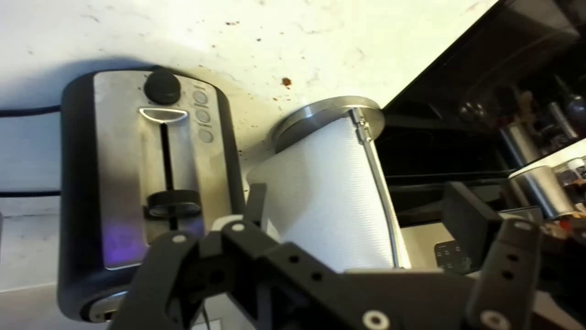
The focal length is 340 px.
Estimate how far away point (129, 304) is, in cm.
8.2
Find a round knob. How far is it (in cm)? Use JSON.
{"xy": [161, 85], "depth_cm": 27.4}
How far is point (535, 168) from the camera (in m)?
1.050
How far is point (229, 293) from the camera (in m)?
0.117
